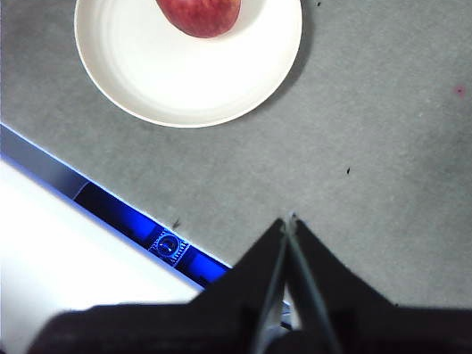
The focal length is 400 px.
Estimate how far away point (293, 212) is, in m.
0.365
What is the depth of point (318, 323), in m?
0.073
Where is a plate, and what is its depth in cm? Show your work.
Pixel: (171, 78)
Opposite edges: (75, 32), (301, 32)
Span in the image = 301 - 75 = 226 px
Physical span ≈ 19.9 cm
Depth = focal length * physical span / span in the image = 400 * 19.9 / 226 = 35.2 cm
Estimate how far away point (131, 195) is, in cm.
35.9
